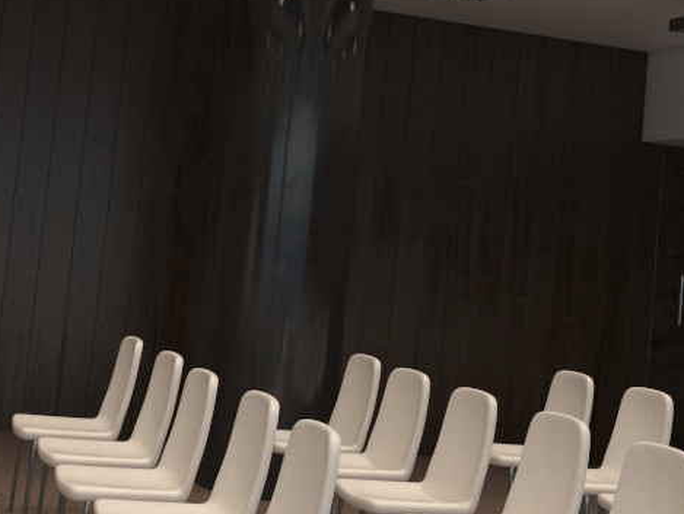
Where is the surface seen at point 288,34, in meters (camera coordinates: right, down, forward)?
(-0.30, -1.26, 7.18)

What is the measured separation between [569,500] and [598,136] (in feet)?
18.5

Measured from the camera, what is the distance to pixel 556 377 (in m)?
7.13

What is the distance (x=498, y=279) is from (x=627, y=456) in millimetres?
5258

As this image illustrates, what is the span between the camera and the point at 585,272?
995 centimetres

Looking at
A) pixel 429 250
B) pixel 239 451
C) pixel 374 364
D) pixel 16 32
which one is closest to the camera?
pixel 239 451

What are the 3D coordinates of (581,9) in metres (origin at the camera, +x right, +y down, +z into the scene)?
(1.58, -1.65, 8.63)

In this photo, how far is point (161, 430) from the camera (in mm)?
5331

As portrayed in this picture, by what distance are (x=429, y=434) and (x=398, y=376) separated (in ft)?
11.4

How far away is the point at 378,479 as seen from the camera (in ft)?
18.8

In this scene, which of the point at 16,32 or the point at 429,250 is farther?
the point at 429,250

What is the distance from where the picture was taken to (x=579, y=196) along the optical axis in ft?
32.5

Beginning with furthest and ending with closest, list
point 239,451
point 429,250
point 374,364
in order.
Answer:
1. point 429,250
2. point 374,364
3. point 239,451

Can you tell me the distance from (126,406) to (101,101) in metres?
3.20

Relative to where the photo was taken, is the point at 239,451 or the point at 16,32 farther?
the point at 16,32

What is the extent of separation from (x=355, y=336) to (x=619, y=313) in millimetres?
2155

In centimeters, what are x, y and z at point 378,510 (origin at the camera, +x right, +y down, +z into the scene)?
(13, 96, 505)

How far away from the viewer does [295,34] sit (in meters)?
7.18

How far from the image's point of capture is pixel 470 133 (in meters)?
9.54

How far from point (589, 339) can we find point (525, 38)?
2.31 metres

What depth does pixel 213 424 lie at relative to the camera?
7310mm

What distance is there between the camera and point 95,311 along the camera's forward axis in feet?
28.0

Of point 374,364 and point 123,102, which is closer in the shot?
point 374,364
